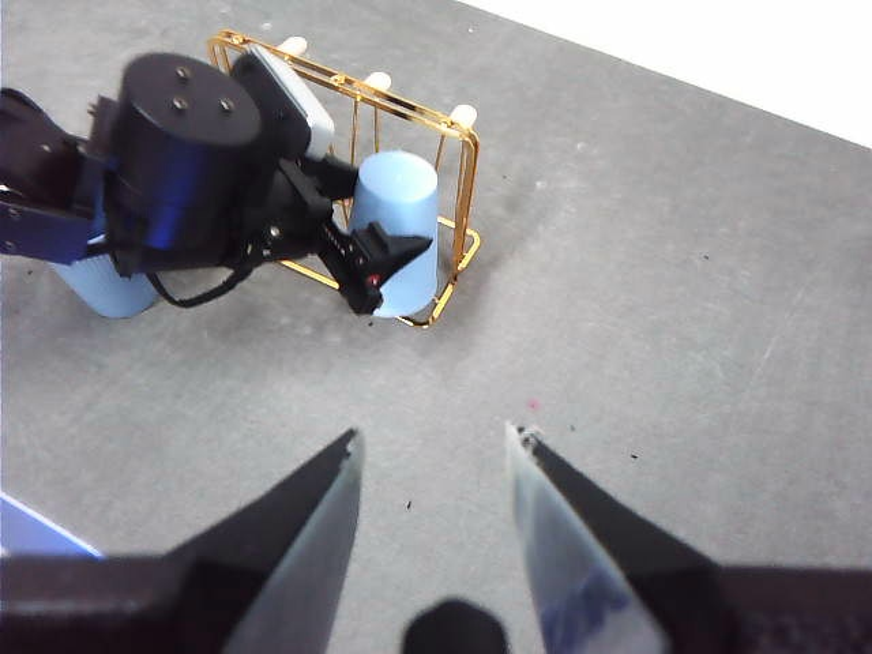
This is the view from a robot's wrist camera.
Prompt: how much do we translate the arm in the plane perpendicular to the gripper's axis to target the pale blue cup near (395, 191)
Give it in millimeters. Answer in a sentence.
Response: Move the gripper 34 millimetres left and 5 millimetres up.

Prompt: Quick check: fingertips to the pale blue cup near (395, 191), along the approach axis, how far, in millimeters? Tell me briefly.
Response: 312 millimetres.

